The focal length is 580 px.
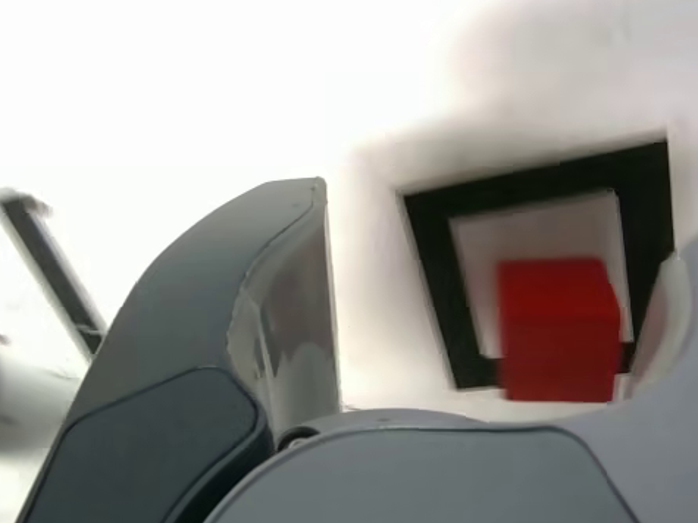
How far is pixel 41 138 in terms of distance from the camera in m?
0.247

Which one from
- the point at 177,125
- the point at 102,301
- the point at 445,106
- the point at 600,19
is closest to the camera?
the point at 600,19

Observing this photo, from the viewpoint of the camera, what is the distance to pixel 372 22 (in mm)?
201

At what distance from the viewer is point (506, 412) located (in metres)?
0.283

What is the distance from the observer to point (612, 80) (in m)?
0.199

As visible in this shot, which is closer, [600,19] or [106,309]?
[600,19]

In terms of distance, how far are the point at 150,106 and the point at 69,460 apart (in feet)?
0.634

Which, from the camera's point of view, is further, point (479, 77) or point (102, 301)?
point (102, 301)

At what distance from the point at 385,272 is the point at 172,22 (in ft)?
0.438

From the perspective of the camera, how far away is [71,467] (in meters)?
0.065

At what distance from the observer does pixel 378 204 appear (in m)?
0.237

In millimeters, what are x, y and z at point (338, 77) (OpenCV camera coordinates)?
(-4, -69, 213)

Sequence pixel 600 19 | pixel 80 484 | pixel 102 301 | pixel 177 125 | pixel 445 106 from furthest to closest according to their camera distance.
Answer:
pixel 102 301, pixel 177 125, pixel 445 106, pixel 600 19, pixel 80 484

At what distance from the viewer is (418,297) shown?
0.257 metres

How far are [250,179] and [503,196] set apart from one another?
10.3 cm

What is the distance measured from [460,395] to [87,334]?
0.646ft

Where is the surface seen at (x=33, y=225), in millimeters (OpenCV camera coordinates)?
(-155, -18, 272)

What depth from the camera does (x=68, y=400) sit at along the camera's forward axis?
1.093 feet

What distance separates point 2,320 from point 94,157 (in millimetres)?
129

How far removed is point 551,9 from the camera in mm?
191

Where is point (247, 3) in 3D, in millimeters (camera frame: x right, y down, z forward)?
(-37, -94, 204)

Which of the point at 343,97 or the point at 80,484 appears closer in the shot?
the point at 80,484

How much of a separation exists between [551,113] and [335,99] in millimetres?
79
